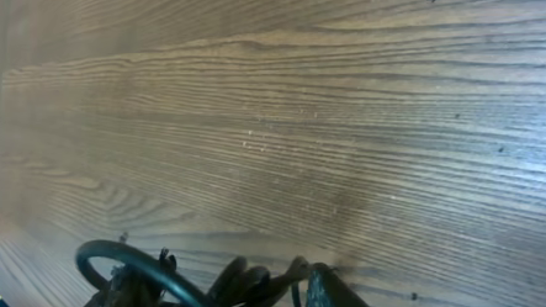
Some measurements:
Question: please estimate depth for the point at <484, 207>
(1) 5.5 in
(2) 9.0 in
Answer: 2

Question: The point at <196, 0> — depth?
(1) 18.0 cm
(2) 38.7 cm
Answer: 2

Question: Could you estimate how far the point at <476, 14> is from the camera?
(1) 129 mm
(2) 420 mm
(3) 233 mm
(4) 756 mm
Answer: 3

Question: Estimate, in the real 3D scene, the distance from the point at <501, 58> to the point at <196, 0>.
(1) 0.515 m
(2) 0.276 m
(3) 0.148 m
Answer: 2

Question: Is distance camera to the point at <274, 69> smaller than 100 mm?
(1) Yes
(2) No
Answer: 2

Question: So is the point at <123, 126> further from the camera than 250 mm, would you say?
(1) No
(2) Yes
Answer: 2

